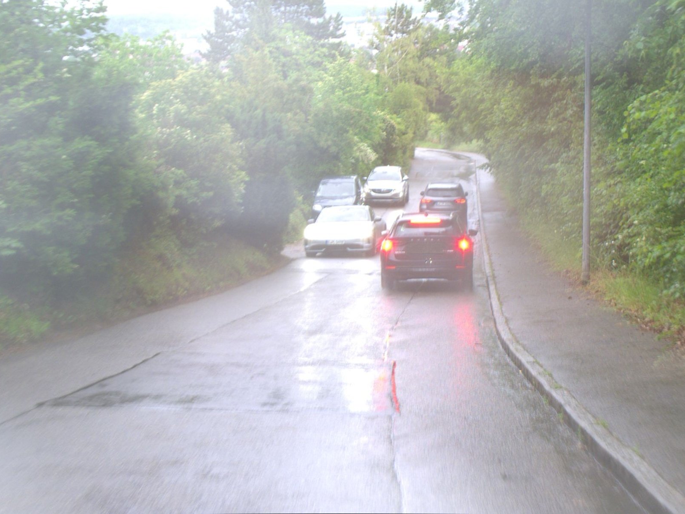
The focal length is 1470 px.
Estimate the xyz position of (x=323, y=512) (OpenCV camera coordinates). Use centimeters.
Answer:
(-10, 131, 755)

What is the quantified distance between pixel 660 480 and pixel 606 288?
1595 cm

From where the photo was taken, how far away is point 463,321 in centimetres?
1996

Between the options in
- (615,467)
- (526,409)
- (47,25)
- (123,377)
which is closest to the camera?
(615,467)

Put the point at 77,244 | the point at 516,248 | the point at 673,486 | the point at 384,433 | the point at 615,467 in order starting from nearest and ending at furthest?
the point at 673,486
the point at 615,467
the point at 384,433
the point at 77,244
the point at 516,248

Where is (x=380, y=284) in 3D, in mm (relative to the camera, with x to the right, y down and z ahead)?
(709, 519, 27540)

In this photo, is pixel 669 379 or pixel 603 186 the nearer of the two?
pixel 669 379

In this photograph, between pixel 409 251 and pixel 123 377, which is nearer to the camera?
pixel 123 377

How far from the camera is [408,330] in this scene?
1840 centimetres

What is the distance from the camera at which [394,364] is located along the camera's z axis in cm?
1429

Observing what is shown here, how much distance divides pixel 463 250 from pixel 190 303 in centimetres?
712

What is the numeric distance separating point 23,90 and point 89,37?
2102 mm

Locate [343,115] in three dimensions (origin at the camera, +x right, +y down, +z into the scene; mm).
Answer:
(66, -5708, 59756)

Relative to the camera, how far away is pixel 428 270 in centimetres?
2673

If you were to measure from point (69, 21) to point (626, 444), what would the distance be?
38.0 feet

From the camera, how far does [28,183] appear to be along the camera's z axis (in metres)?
16.4

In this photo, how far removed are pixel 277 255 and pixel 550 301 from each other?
13770 mm

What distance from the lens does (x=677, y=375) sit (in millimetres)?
12190

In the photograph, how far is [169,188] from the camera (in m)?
23.2

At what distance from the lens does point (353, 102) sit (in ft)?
195

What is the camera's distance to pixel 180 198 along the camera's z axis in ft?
75.7

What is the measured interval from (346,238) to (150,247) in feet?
55.0

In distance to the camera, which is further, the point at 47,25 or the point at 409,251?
the point at 409,251
